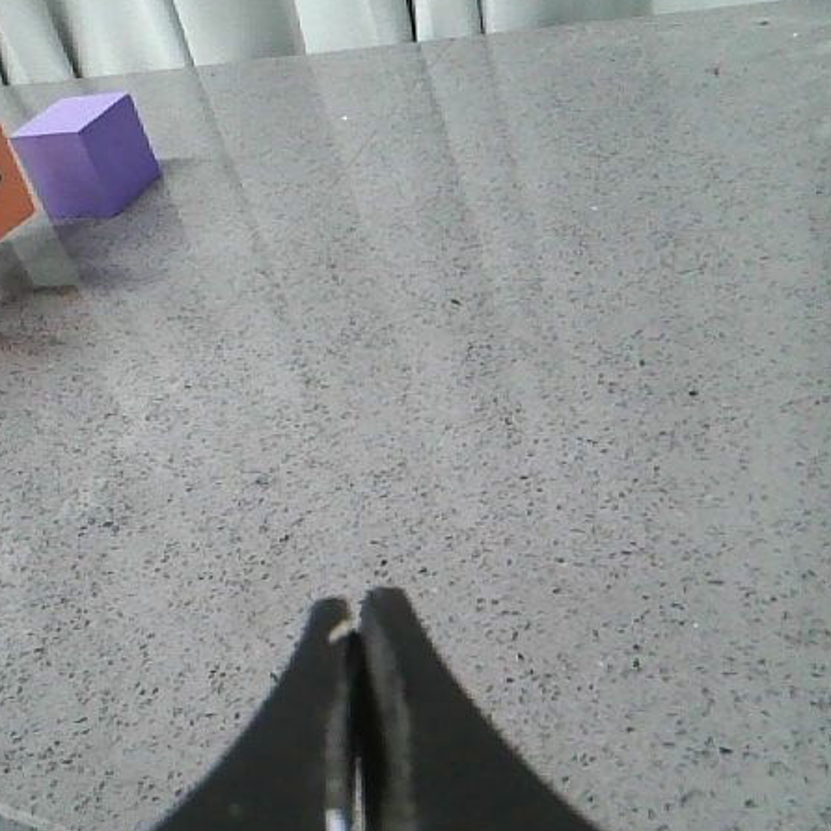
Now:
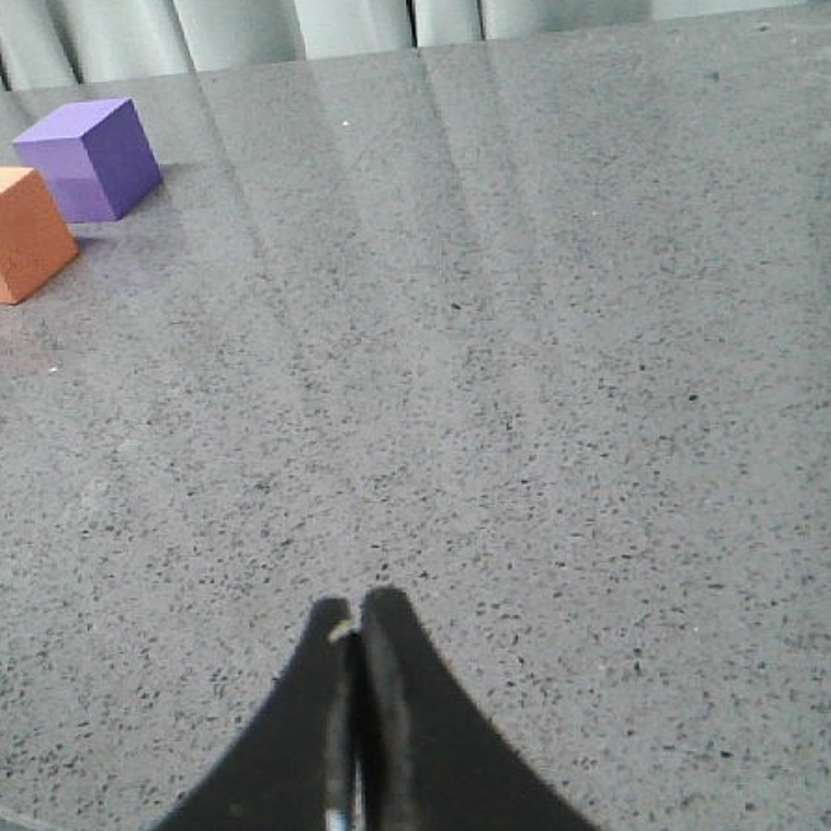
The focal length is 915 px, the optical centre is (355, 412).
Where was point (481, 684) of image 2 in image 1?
[480, 680]
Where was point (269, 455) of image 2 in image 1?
[268, 451]
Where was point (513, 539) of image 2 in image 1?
[512, 535]
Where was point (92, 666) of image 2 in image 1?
[90, 662]
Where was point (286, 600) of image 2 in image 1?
[284, 596]
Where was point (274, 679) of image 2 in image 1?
[273, 676]
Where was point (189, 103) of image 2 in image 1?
[187, 98]
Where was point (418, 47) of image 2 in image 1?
[417, 41]
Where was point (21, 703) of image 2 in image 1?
[19, 699]
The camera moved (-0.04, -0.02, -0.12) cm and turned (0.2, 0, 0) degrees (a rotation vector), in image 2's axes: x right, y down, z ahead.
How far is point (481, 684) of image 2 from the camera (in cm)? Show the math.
Same point in image 1: (480, 680)
Lens distortion: small
With the camera's turn undone = (480, 680) rotated by (-0.2, 0, 0) degrees = (480, 683)
Shift in x = 480 - 481 = -1 px, too small to triangulate
Estimated depth ≈ 27.2 cm
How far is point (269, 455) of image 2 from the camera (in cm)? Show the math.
Same point in image 1: (268, 451)
Lens distortion: small
With the camera's turn undone = (268, 451) rotated by (-0.2, 0, 0) degrees = (268, 454)
Shift in x = 268 - 269 = -1 px, too small to triangulate
Estimated depth ≈ 37.8 cm
